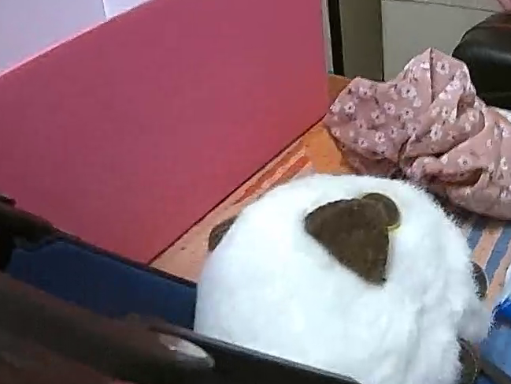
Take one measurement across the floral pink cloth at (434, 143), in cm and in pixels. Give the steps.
Physical size: about 8.2 cm
Edges: (375, 81), (505, 218)
Apparent size = sqrt((505 - 375)^2 + (218 - 81)^2) = 189 px
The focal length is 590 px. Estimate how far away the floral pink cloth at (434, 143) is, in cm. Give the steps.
Distance = focal length * physical size / apparent size = 590 * 8.2 / 189 = 25.6 cm
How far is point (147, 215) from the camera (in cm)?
24.9
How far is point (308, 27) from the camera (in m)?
0.31
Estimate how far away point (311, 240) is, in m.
0.11
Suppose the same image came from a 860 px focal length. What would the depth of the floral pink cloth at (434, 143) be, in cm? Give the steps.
Distance = focal length * physical size / apparent size = 860 * 8.2 / 189 = 37.3 cm
